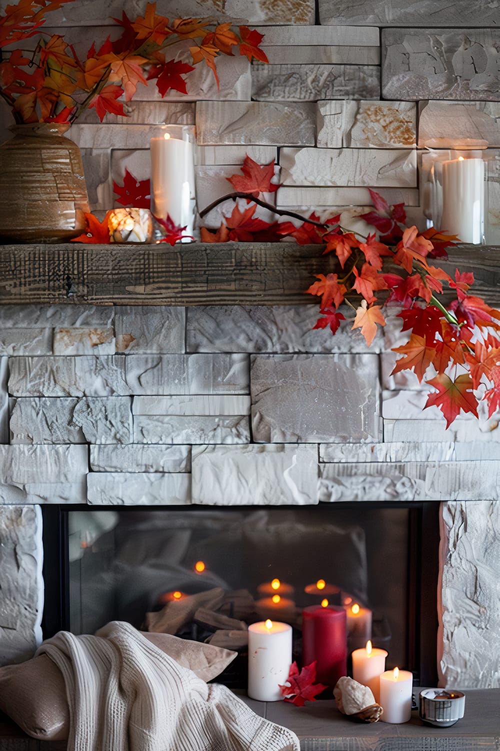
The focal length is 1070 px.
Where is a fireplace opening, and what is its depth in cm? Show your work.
Position in the image: (250, 571)
Edge pixels: (45, 563), (436, 580)
Size in pixels = sqrt((436 - 45)^2 + (580 - 563)^2) = 391 px
Real size: about 79.4 cm
Depth = focal length * real size / size in pixels = 1070 * 79.4 / 391 = 217.3 cm
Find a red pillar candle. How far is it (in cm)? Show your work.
Position in the image: (325, 641)
Edge pixels: (323, 600), (331, 685)
Size in pixels = sqrt((331 - 323)^2 + (685 - 600)^2) = 85 px
Real size: about 16.9 cm
Depth = focal length * real size / size in pixels = 1070 * 16.9 / 85 = 212.7 cm
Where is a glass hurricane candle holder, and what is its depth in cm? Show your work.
Position in the image: (174, 175)
Edge pixels: (171, 125), (181, 241)
Size in pixels = sqrt((181 - 171)^2 + (241 - 125)^2) = 116 px
Real size: about 21.6 cm
Depth = focal length * real size / size in pixels = 1070 * 21.6 / 116 = 199.2 cm
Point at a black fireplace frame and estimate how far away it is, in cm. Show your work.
Position in the image: (417, 573)
Edge pixels: (44, 558), (435, 585)
Size in pixels = sqrt((435 - 44)^2 + (585 - 558)^2) = 392 px
Real size: about 78.5 cm
Depth = focal length * real size / size in pixels = 1070 * 78.5 / 392 = 214.3 cm
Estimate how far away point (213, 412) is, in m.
2.09
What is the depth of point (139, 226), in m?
1.96
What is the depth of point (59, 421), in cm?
209.8
